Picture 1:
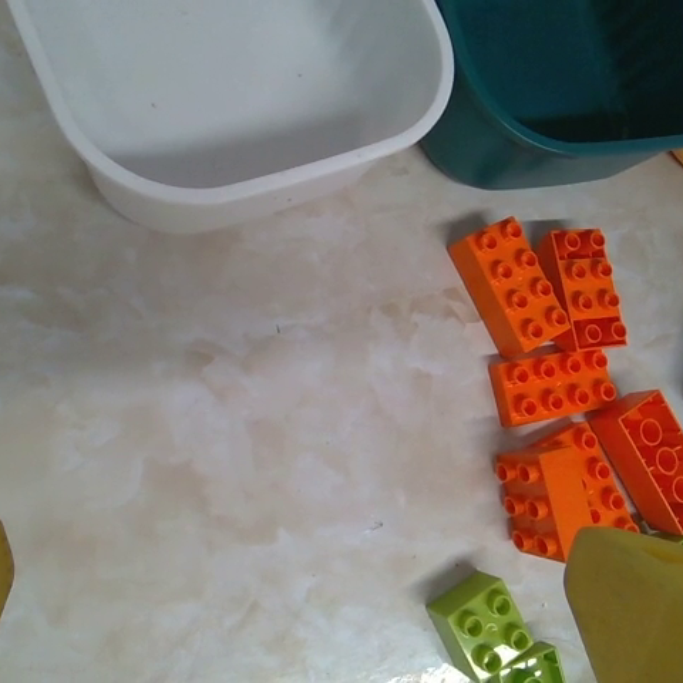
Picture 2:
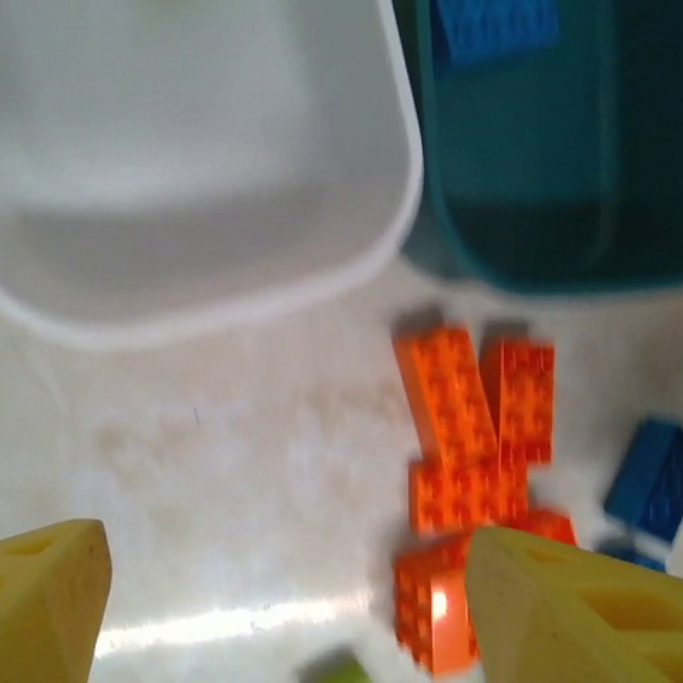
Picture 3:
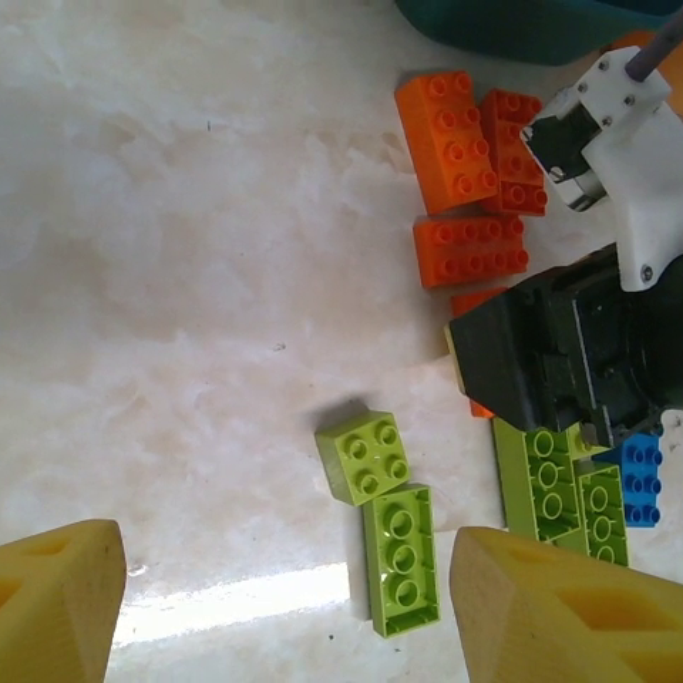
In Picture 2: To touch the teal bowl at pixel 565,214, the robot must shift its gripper 15 cm right, 0 cm up and 23 cm forward.
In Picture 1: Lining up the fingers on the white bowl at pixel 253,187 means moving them 1 cm left and 4 cm up.
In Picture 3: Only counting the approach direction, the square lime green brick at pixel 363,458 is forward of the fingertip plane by 12 cm.
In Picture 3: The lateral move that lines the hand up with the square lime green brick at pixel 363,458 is 3 cm right.
